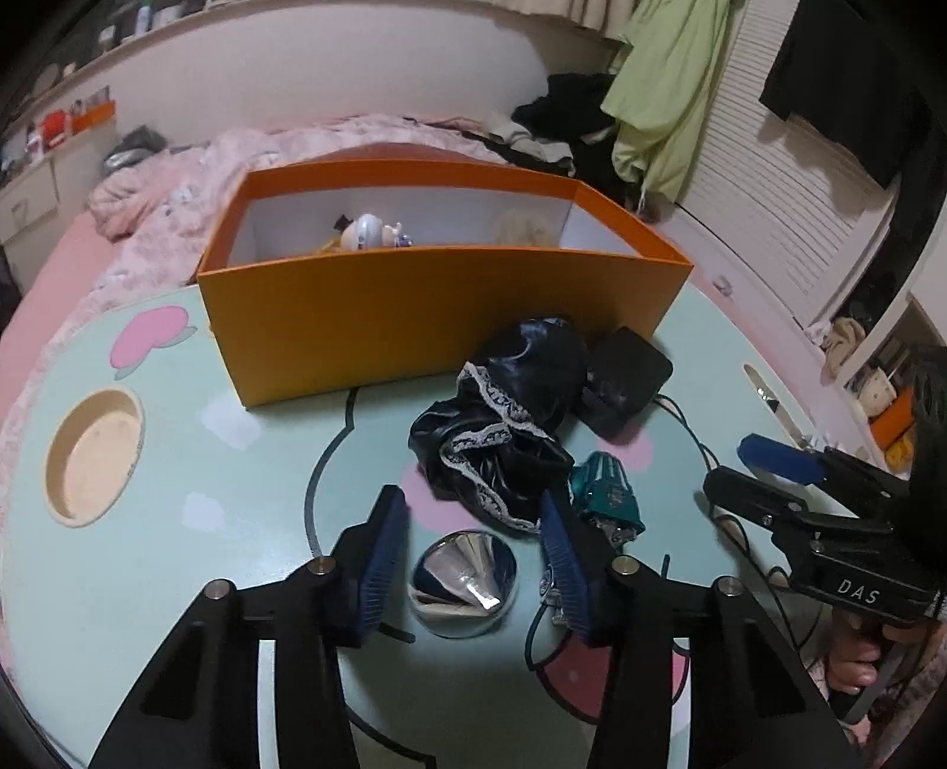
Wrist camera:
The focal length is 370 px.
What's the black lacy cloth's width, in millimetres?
49
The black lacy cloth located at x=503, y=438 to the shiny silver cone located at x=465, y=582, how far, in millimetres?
47
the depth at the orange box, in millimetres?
133
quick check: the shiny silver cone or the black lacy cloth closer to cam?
shiny silver cone
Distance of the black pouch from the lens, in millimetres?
121
